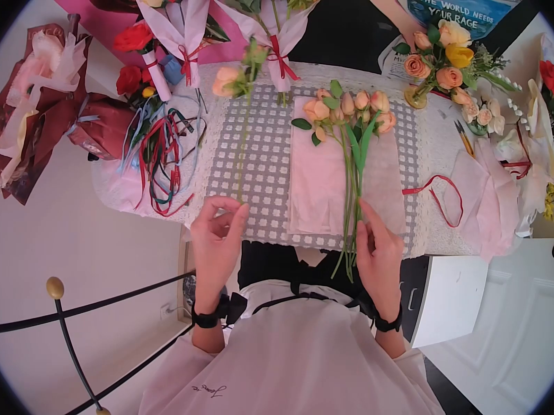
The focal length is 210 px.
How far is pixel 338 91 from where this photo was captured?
32.3 cm

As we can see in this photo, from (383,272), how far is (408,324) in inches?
28.78

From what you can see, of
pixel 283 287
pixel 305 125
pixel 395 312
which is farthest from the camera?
pixel 283 287

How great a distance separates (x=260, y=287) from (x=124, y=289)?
1744mm

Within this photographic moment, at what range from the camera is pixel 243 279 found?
70.8 cm

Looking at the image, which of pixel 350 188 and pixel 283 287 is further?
pixel 283 287

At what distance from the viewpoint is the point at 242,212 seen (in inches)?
11.54

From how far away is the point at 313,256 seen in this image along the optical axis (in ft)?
2.56

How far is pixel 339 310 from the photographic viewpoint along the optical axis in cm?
47.7

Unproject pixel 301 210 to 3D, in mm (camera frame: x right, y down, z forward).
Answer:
(40, 4, 352)

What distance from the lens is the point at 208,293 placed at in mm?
279

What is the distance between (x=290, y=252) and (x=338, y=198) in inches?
18.24

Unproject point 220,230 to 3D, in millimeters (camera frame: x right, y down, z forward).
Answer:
(-85, 34, 309)

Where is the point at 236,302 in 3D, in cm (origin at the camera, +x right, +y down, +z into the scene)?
(-6.9, 16.0, 33.0)

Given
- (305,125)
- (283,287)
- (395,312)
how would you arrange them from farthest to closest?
(283,287) > (305,125) > (395,312)

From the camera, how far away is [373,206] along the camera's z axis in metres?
0.35

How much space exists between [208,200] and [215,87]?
16.6 cm

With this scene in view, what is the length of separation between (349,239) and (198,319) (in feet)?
0.95

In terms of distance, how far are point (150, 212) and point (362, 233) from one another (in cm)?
42.5

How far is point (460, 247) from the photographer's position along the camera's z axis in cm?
32.7

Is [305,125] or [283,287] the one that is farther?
[283,287]

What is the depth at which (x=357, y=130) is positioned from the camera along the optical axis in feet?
1.15
